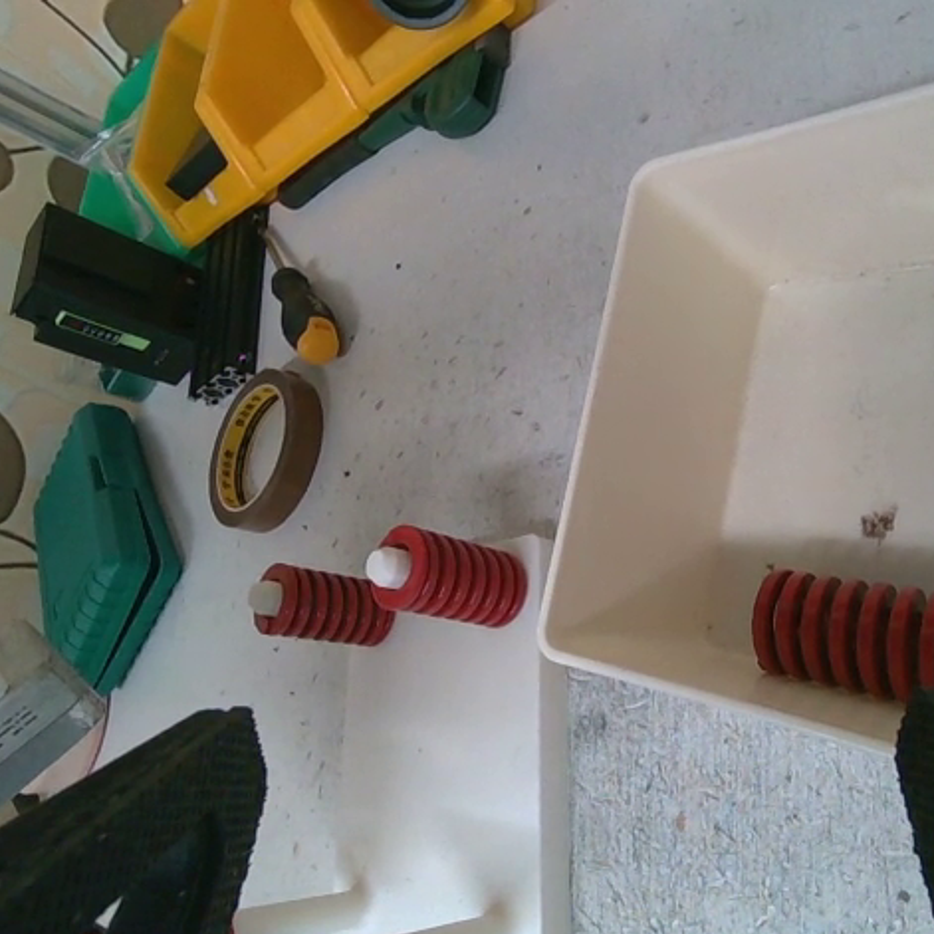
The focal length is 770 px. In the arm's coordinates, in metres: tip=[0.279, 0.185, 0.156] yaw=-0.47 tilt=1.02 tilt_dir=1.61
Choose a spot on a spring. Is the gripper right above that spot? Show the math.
Spring: at (883, 639)
Spot straight below the gripper: (818, 750)
Offset right in the image ≈ 0.001 m
Offset up in the image ≈ 0.026 m
Image right, in the arm's axes = (cos(yaw), sin(yaw)) = (cos(-0.47), sin(-0.47)) = (0.892, -0.453)
Image up, in the arm's axes = (-sin(yaw), cos(yaw)) = (0.453, 0.892)
Move = offset right × image right + offset up × image up = 0.001 × (0.892, -0.453) + 0.026 × (0.453, 0.892) = (0.013, 0.023) m
Target = tip + move = (0.279, 0.185) + (0.013, 0.023) = (0.292, 0.208) m
Length of the move = √(0.013² + 0.023²) = 0.026 m
Lined up (within 0.02 m)? 0.026 ≥ 0.02, so no
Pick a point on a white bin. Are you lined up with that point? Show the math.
White bin: at (833, 322)
Spot straight below the gripper: (818, 750)
Offset right in the image ≈ -0.006 m
Offset up in the image ≈ 0.131 m
Image right, in the arm's axes = (cos(yaw), sin(yaw)) = (cos(-0.47), sin(-0.47)) = (0.892, -0.453)
Image up, in the arm's axes = (-sin(yaw), cos(yaw)) = (0.453, 0.892)
Move = offset right × image right + offset up × image up = -0.006 × (0.892, -0.453) + 0.131 × (0.453, 0.892) = (0.054, 0.120) m
Target = tip + move = (0.279, 0.185) + (0.054, 0.120) = (0.333, 0.305) m
Length of the move = √(0.054² + 0.120²) = 0.132 m
Lined up (within 0.02 m)? 0.132 ≥ 0.02, so no
